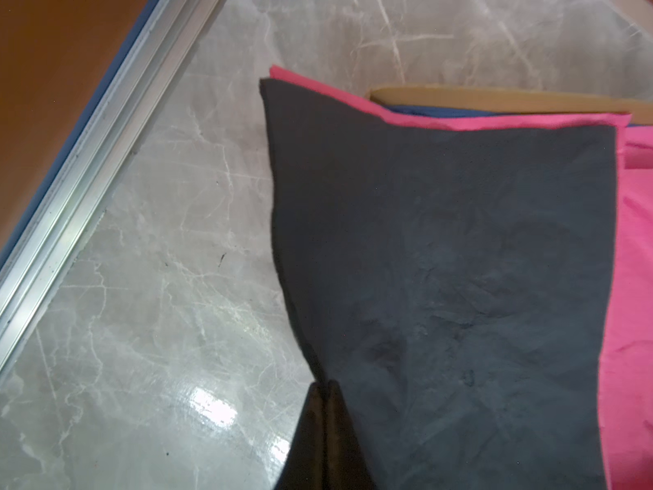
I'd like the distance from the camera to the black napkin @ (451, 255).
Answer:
15.1 centimeters
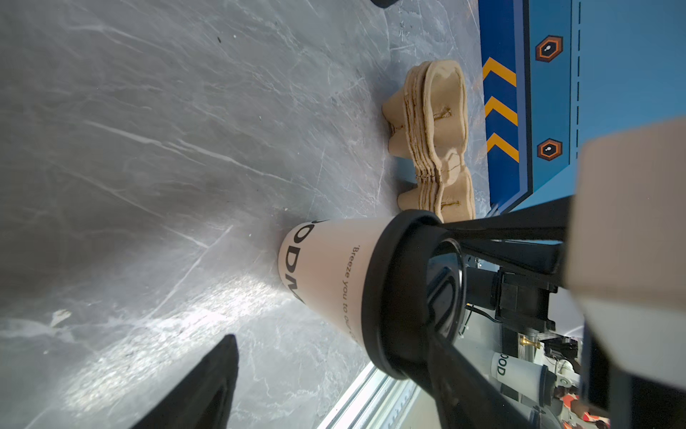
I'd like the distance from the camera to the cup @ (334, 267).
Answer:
13.8 centimeters
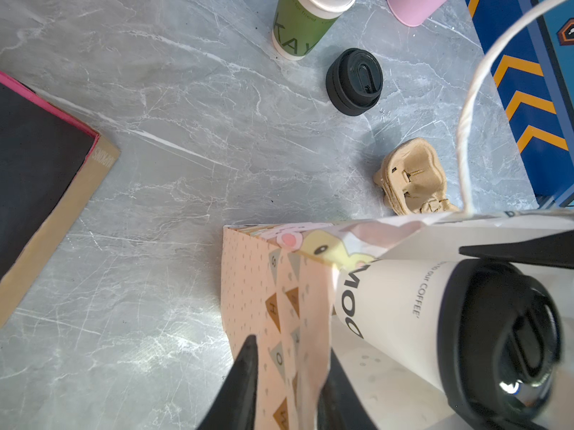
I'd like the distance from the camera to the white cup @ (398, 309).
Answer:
15.7 centimeters
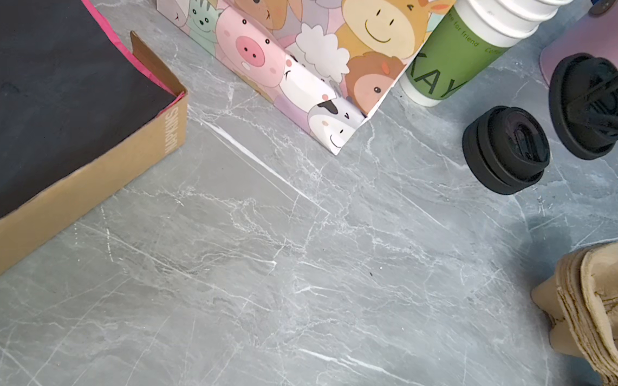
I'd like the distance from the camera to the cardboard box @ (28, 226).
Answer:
20.3 centimeters
